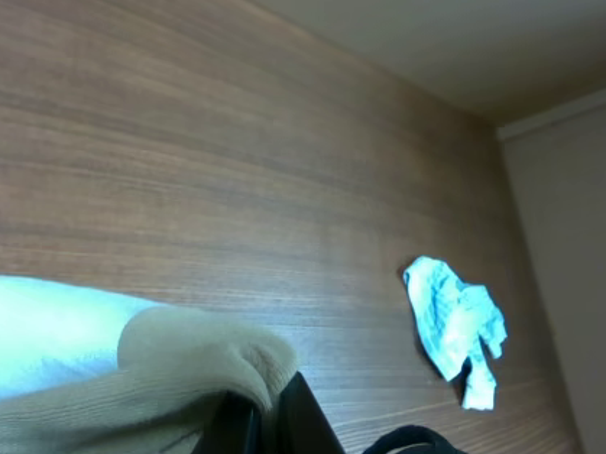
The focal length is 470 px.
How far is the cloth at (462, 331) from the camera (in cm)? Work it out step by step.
Real size ≈ 20.2 cm
Opposite edges: (416, 259), (495, 382)
Apparent size = √((495 − 416)² + (382 − 259)²) = 146 px
Distance = focal length × real size ÷ apparent size = 470 × 20.2 ÷ 146 = 65.0 cm
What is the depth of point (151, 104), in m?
0.443
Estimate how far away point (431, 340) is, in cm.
59.9
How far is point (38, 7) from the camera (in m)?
0.397
